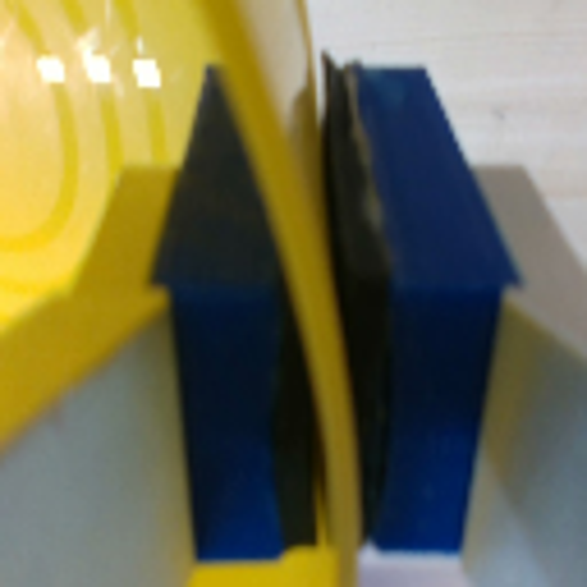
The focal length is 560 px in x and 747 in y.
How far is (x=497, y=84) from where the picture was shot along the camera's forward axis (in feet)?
0.847

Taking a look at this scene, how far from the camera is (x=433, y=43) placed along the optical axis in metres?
0.250

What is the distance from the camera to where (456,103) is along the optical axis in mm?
262

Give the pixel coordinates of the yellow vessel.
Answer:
[94,231]

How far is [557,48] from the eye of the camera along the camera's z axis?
25.2 centimetres

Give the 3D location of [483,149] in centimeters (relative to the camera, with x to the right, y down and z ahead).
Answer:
(9.0, -5.1, 27.2)

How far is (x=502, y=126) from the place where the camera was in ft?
0.876

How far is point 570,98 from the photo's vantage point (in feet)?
0.859

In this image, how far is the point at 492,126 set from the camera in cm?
26.7

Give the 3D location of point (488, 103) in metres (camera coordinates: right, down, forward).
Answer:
(0.089, -0.065, 0.262)

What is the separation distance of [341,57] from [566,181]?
12.3cm

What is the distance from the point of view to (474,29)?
0.812 feet

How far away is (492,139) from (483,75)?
25mm
